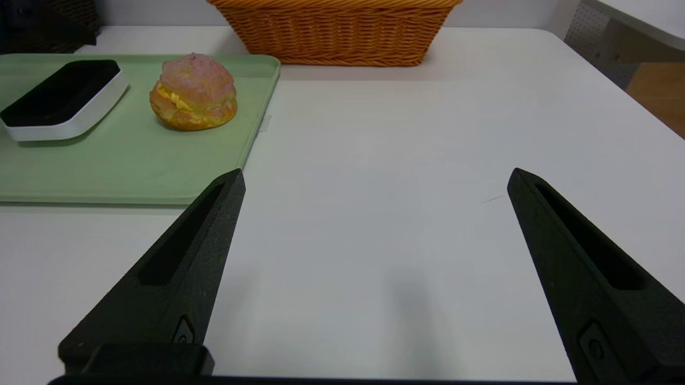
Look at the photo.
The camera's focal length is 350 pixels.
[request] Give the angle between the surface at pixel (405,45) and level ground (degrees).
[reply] 70
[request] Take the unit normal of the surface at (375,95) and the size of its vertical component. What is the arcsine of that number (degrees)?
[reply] 90
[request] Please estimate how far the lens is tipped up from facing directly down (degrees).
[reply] 48
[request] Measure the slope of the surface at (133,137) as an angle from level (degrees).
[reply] 0
